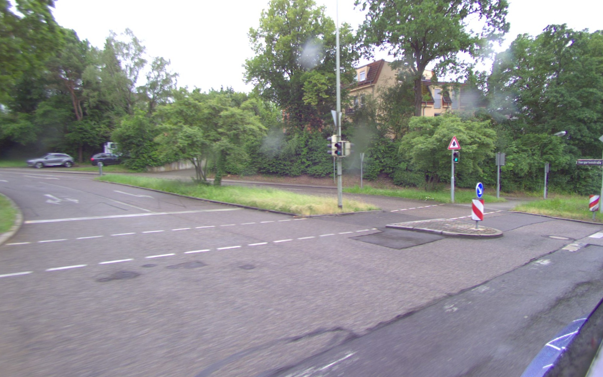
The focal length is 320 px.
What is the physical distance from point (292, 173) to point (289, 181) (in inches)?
41.9

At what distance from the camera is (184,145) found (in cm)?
1820

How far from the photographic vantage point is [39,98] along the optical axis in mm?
40745

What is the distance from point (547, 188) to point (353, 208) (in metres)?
24.7

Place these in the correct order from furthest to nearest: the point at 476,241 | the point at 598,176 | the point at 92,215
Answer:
the point at 598,176 → the point at 92,215 → the point at 476,241

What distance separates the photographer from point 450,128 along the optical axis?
1900 centimetres

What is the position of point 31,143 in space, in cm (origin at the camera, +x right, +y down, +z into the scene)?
(-3700, -593, 4363)

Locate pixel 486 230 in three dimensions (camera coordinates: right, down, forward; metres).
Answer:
(5.14, 1.13, 8.97)

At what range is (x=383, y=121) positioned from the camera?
36.2 metres

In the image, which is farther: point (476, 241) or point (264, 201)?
point (264, 201)

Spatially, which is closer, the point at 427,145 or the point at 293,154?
the point at 427,145

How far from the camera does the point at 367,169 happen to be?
1215 inches

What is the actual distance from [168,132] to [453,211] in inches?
610

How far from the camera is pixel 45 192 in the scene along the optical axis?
17871 millimetres

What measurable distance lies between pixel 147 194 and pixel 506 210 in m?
18.4

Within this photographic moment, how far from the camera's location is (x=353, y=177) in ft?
103

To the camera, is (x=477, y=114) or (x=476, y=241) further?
(x=477, y=114)

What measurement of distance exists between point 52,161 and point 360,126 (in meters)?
37.3

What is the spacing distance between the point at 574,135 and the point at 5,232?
4128cm

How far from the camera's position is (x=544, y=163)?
96.6 ft

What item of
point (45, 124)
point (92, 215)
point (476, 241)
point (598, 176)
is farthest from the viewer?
point (45, 124)

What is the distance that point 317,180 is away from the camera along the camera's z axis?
104ft

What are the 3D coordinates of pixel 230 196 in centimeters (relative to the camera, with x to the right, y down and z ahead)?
(-341, 36, 1527)
